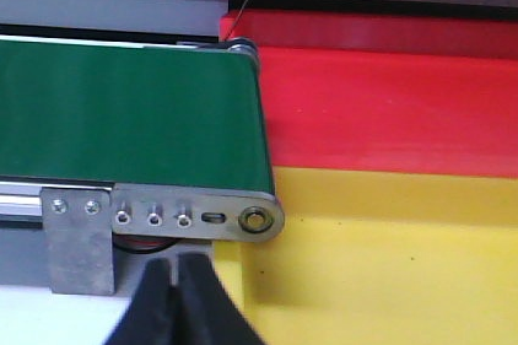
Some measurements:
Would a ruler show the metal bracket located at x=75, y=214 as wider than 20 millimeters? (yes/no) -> yes
